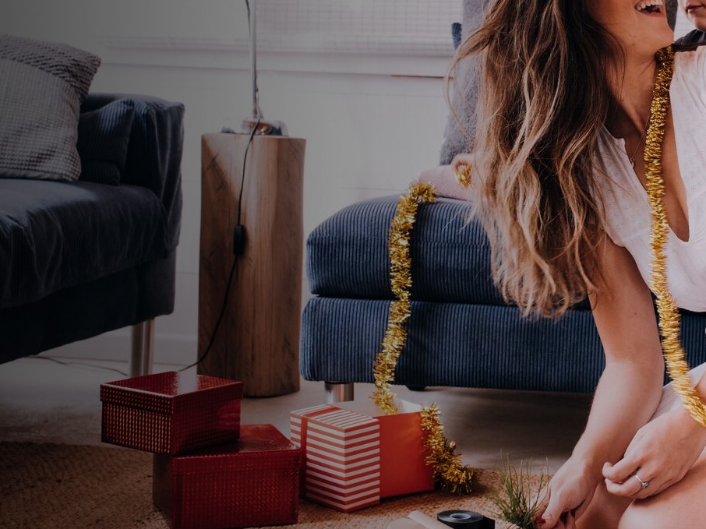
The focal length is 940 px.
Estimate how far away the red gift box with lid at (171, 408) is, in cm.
141.5
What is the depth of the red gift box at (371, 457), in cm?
156.2
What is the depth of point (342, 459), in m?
1.504
